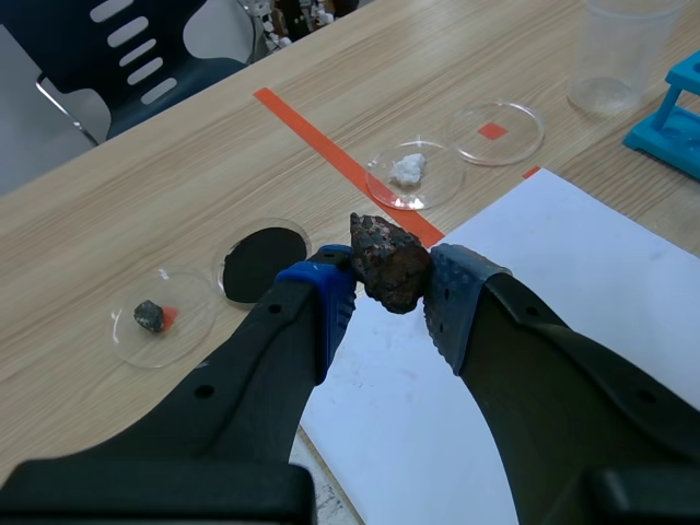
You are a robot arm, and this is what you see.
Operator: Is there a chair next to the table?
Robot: Yes, a dark chair stands beside the table.
Operator: Which is farther away in this picture, the point at 543,465 or the point at 286,73?
Robot: The point at 286,73, by depth.
Operator: Where along the depth axis is the point at 551,475, counting from the camera, in mm? No need to be exact.
Robot: 88 millimeters from the camera.
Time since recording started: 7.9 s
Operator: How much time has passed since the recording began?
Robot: 7.9 seconds have passed since the recording began.
Operator: Which of the rough dark brown mineral located at 387,260 or the spot located at 263,260 is the shorter distance from the camera?
Robot: The rough dark brown mineral is closer.
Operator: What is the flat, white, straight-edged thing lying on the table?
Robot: It looks like a sheet of white paper.
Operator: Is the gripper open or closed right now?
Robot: Closed on a rock
